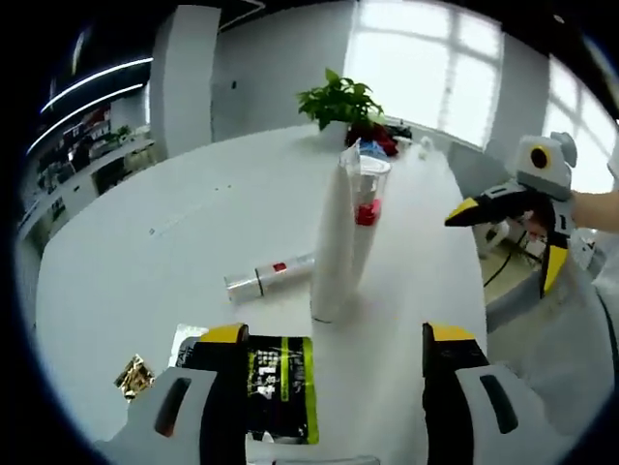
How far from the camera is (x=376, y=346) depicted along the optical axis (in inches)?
7.84

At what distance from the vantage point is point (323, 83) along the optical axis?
72.35 inches

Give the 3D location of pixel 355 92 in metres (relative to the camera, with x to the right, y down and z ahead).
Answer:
(0.116, -0.649, 0.740)

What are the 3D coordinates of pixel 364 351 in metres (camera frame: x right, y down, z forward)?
(0.037, 0.120, 0.194)

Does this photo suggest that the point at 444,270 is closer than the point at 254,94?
Yes

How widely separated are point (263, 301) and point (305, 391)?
11.7 cm

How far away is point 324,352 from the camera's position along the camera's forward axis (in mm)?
190

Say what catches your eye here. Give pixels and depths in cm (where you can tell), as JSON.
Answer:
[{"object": "small tube", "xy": [268, 276], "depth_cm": 22.6}, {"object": "dark sachet", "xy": [280, 387], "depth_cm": 15.0}, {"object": "red collar", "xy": [366, 208], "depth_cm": 16.6}, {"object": "white counter", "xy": [145, 251]}, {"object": "white tube", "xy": [332, 241], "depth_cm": 12.1}]

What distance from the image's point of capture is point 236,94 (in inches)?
84.90

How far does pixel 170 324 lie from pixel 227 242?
0.529 ft

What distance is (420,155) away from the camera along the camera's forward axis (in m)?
1.030

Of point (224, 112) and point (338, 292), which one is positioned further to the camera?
point (224, 112)

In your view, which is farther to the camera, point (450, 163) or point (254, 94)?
point (254, 94)

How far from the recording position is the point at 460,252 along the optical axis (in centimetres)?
35.1

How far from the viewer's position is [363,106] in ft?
2.574

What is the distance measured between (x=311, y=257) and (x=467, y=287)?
10.19 inches

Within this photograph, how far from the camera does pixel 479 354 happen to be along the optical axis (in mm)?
63

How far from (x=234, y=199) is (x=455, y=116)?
2.200m
